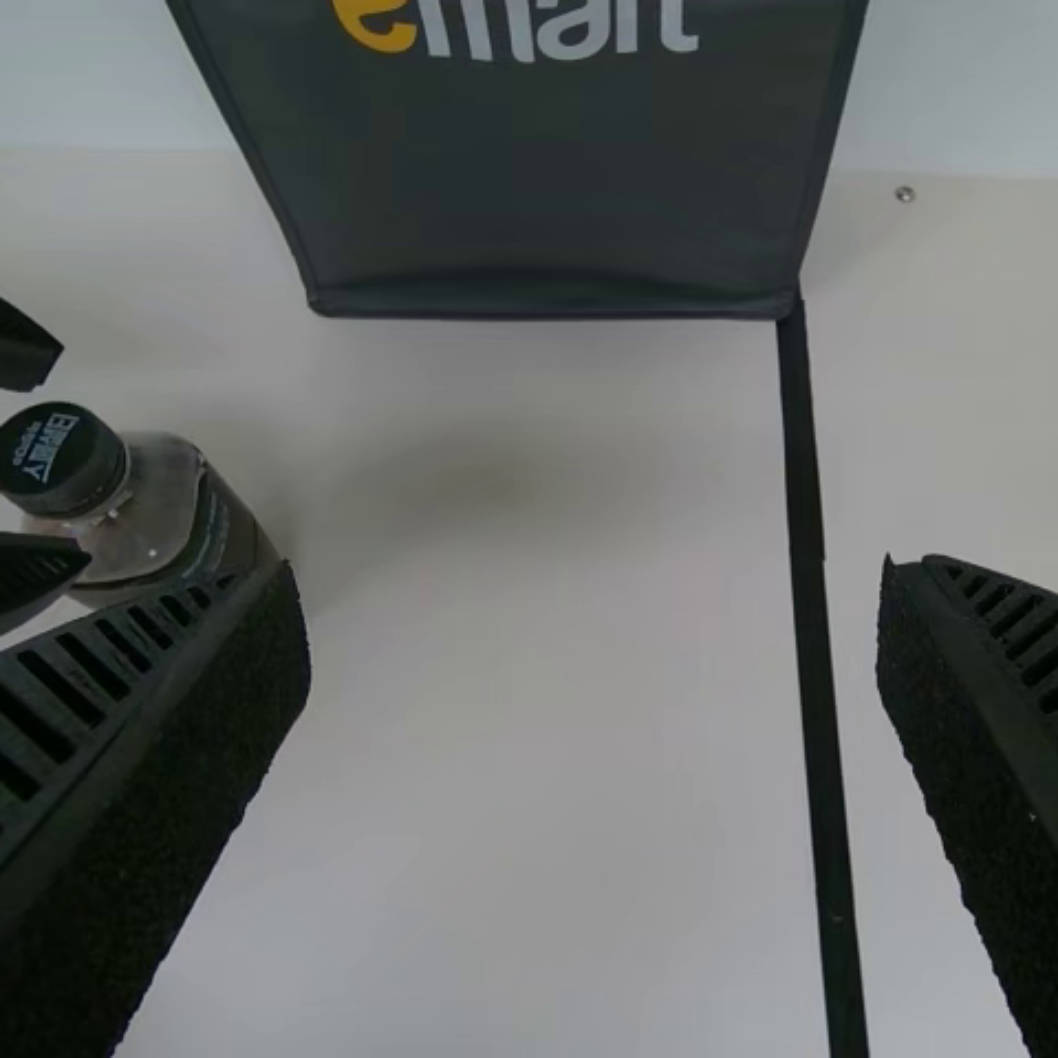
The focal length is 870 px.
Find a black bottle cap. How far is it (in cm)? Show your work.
Position in the image: (58, 461)
Edge pixels: (13, 419), (97, 503)
Apparent size = √((97 - 13)² + (503 - 419)²) = 119 px
Actual size ≈ 4.0 cm
Distance from the camera = focal length × actual size / apparent size = 870 × 4.0 / 119 = 29.2 cm
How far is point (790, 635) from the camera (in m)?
0.45
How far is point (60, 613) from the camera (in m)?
0.44
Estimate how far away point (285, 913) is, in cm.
38.7
